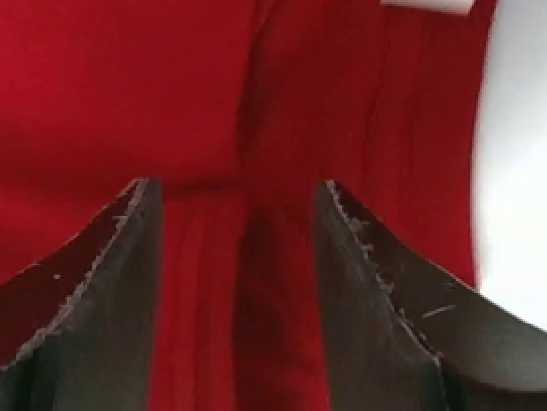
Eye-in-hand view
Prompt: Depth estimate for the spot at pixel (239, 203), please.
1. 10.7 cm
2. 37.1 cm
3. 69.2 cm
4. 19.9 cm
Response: 4. 19.9 cm

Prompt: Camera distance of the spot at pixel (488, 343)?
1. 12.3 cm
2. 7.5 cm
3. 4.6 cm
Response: 2. 7.5 cm

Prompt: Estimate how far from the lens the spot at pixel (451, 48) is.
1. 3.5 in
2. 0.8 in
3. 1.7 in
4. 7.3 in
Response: 4. 7.3 in

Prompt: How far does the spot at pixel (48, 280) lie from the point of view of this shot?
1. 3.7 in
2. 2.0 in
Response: 1. 3.7 in

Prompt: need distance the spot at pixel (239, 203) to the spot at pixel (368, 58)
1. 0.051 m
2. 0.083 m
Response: 1. 0.051 m

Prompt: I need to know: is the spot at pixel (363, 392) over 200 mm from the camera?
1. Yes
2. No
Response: 2. No

